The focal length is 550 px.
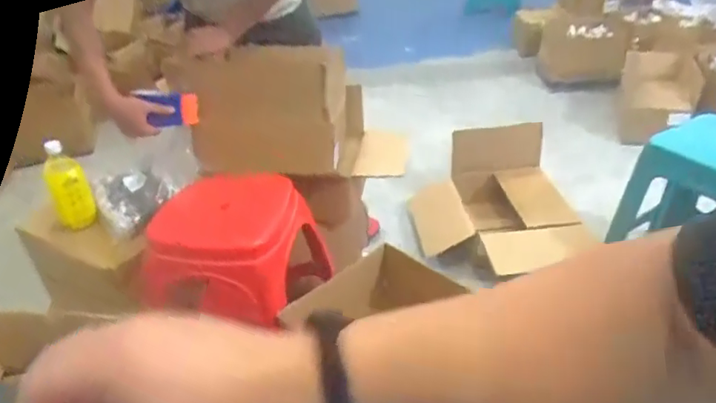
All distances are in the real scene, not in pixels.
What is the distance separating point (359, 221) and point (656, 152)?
2.309 feet

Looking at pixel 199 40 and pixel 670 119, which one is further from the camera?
pixel 670 119

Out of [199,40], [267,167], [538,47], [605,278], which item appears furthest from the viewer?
[538,47]

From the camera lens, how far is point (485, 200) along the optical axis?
5.655ft

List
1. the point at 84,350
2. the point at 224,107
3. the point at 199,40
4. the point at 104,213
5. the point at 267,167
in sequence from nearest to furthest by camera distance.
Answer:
1. the point at 84,350
2. the point at 104,213
3. the point at 199,40
4. the point at 224,107
5. the point at 267,167

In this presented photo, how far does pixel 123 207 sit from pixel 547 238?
1.06 meters

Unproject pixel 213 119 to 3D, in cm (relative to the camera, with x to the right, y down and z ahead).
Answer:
(-42.4, -24.0, 159.6)

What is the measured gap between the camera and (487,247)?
57.92 inches

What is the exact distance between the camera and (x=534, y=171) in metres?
1.72

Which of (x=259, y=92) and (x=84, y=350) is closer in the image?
(x=84, y=350)

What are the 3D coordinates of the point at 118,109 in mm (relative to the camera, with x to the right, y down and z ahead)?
(-499, -193, 1137)

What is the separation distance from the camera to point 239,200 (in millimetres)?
1105

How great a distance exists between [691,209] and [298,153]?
3.574ft

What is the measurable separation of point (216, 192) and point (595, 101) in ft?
6.15

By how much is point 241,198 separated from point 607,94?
1804 millimetres

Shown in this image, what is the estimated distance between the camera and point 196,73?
148.0 centimetres

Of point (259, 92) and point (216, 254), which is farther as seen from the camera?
point (259, 92)

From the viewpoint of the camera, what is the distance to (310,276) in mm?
1402

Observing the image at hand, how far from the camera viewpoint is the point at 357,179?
1.30 m

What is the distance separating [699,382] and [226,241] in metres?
0.92

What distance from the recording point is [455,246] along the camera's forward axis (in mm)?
1474

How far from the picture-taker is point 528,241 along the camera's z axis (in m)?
1.46

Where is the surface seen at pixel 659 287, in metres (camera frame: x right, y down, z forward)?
(0.165, 0.047, 0.298)
